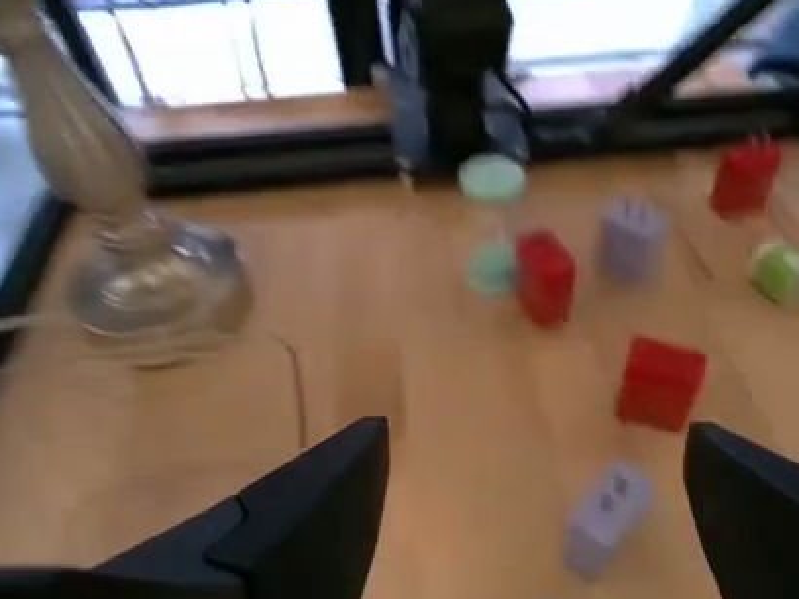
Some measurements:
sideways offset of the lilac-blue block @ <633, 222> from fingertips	right: 10.6 centimetres
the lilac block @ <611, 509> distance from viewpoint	32.8 centimetres
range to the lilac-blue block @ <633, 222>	47.3 centimetres
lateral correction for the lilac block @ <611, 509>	right: 6.0 centimetres
